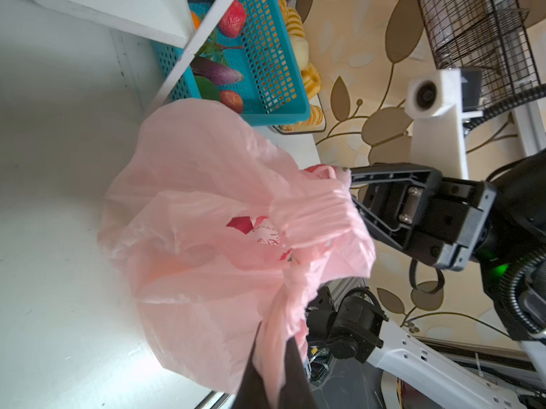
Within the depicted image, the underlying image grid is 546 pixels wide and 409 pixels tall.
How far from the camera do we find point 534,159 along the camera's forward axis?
192mm

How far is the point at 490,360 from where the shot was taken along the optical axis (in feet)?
1.735

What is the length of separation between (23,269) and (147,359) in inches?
6.07

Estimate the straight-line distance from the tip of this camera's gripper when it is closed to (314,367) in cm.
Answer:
46.3

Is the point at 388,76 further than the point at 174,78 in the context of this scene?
Yes

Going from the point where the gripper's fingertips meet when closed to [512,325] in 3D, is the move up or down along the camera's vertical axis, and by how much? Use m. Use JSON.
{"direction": "down", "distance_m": 0.055}

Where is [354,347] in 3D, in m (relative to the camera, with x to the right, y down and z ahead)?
(0.127, 0.209, 0.355)

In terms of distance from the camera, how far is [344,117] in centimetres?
65.2

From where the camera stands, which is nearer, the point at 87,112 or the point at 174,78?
the point at 174,78

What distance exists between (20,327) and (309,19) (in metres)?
0.823

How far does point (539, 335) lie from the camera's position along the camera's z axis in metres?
0.197

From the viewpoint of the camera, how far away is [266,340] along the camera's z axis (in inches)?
2.90

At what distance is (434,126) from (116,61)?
1.280 feet

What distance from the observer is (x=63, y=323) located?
23.0 cm

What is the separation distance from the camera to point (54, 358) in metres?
0.222

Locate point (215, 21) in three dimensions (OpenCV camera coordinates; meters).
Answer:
(-0.048, -0.141, 0.189)

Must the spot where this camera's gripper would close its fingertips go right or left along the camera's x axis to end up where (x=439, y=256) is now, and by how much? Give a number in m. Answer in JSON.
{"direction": "right", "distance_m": 0.118}

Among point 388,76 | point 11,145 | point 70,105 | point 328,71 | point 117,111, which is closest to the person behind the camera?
point 11,145

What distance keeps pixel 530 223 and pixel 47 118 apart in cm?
47.4

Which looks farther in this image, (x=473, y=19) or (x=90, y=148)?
(x=473, y=19)

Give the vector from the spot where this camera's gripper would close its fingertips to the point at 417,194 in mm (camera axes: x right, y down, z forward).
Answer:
(114, -58, 85)

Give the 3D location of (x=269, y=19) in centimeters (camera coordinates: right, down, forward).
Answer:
(-0.7, -33.9, 44.8)

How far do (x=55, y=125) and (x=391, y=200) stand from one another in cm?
35.7

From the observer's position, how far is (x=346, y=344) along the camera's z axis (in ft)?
1.174

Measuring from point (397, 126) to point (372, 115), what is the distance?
0.229ft

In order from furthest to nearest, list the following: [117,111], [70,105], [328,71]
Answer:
[328,71] > [117,111] > [70,105]

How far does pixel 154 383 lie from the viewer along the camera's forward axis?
273mm
